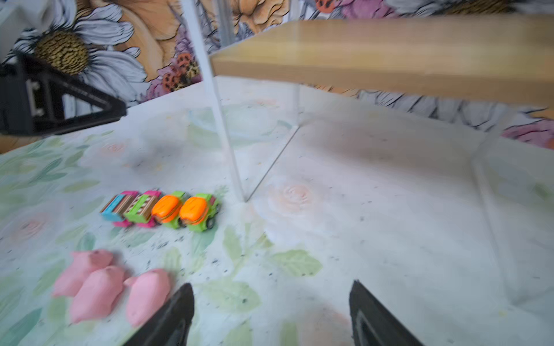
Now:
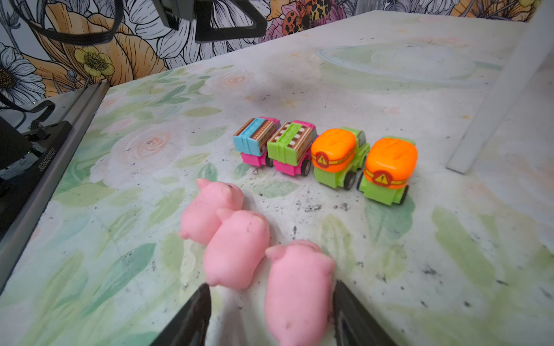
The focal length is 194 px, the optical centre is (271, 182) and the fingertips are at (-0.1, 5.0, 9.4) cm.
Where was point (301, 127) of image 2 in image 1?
[148, 197]
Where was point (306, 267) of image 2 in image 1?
[148, 282]
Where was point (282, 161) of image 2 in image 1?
[138, 222]
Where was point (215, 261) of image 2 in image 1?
[77, 308]
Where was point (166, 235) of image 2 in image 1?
[50, 298]
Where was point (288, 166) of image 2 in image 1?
[143, 223]
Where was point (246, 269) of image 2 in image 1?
[100, 305]
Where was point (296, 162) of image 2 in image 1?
[146, 220]
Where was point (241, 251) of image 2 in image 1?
[93, 297]
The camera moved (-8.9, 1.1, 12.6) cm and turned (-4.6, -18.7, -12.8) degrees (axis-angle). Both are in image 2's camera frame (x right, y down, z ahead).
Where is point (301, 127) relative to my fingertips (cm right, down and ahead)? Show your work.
In image 1: (148, 197)
Lens distortion: small
Corrected for the turn = (148, 197) rotated by (4.6, 18.7, 12.8) degrees = (225, 163)
Shift in x = 225 - 301 = -76 px
Pixels from centre = 225 - 271 = -46 px
Depth = (focal length * move right - pixels from centre * move ahead) / shift = (194 * (-8.9) - (-46) * 12.6) / (-76) = (-1726.6 - (-579.6)) / (-76) = -1147 / (-76) = 15.1 cm
Right of the camera ≈ 2.3 cm
Down from the camera ≈ -4.1 cm
Offset = (right, down, depth) - fingertips = (2.3, -4.1, 15.1) - (-0.1, 5.0, 9.4) = (2.4, -9.1, 5.7) cm
Would closing now pinch that exact spot? no
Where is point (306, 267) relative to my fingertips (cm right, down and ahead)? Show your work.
In image 1: (148, 282)
Lens distortion: small
Corrected for the turn = (148, 282) rotated by (4.6, 18.7, 12.8) degrees = (212, 233)
Shift in x = 212 - 306 = -94 px
Pixels from centre = 212 - 271 = -59 px
Depth = (focal length * move right - pixels from centre * move ahead) / shift = (194 * (-8.9) - (-59) * 12.6) / (-94) = (-1726.6 - (-743.4)) / (-94) = -983.2 / (-94) = 10.5 cm
Right of the camera ≈ 1.9 cm
Down from the camera ≈ 4.3 cm
Offset = (right, down, depth) - fingertips = (1.9, 4.3, 10.5) - (-0.1, 5.0, 9.4) = (2.0, -0.7, 1.1) cm
Would closing now pinch that exact spot? maybe
